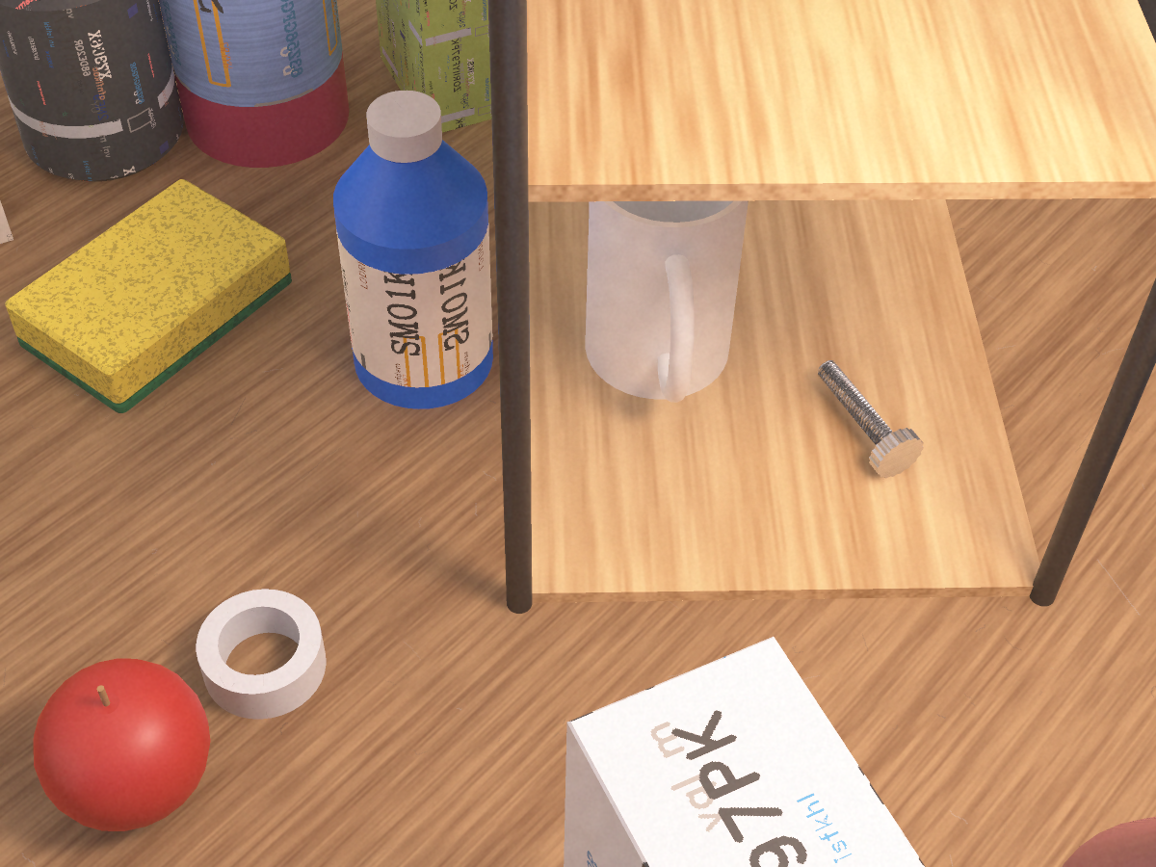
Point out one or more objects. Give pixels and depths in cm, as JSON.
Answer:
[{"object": "sponge", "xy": [149, 294], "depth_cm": 74.7}]

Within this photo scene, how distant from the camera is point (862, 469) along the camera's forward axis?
0.715m

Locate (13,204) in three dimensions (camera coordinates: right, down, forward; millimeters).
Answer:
(-289, -117, 828)

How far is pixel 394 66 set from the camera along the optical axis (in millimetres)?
888

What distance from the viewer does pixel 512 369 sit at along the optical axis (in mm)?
557

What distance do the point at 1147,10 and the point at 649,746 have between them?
3.092ft

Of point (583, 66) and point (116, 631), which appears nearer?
point (583, 66)

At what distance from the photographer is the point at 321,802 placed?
0.614 metres

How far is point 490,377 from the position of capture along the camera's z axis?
75.6 cm

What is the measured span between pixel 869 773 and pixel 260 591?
252mm

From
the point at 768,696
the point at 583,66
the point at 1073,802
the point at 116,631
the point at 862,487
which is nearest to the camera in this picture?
the point at 768,696

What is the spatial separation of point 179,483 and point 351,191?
15.3 cm

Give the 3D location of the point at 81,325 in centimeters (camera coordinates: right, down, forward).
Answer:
(-22.5, -4.9, 73.3)

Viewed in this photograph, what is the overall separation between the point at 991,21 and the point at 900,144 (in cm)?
7.7

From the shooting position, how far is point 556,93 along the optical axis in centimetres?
52.9

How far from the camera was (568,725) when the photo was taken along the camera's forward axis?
0.422m

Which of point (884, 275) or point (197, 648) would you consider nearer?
point (197, 648)

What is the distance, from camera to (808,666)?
0.657 meters
